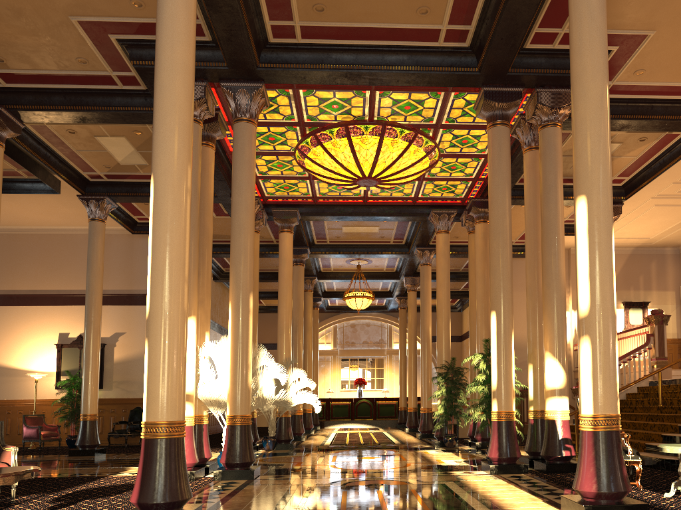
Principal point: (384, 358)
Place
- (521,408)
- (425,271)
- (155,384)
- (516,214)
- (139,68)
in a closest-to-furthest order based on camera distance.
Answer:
1. (155,384)
2. (139,68)
3. (516,214)
4. (425,271)
5. (521,408)

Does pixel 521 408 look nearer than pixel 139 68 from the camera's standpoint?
No

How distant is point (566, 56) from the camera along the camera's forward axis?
8.53 metres

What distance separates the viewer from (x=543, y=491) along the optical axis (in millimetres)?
6770

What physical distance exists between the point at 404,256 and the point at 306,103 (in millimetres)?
9432

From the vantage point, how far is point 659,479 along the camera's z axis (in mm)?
7644

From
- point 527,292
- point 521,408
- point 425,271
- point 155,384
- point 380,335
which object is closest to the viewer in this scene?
point 155,384

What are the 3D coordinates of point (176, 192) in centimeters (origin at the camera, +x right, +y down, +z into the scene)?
(-189, -147, 515)

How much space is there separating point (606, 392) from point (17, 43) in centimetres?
916

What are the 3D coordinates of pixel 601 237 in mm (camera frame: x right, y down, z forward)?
(1969, -1111, 5325)

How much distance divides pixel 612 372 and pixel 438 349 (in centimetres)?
917

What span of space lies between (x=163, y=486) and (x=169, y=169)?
109 inches

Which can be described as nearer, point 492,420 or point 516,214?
point 492,420

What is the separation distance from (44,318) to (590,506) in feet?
54.2

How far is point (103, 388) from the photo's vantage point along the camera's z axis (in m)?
16.5

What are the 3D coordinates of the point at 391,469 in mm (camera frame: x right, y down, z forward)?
(111, 1796, 9320)

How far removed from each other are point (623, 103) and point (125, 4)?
783cm

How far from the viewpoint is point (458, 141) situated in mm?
11372

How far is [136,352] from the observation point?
54.4 feet

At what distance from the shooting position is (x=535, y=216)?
974cm

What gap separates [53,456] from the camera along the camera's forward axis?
502 inches

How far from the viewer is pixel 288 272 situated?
14260mm
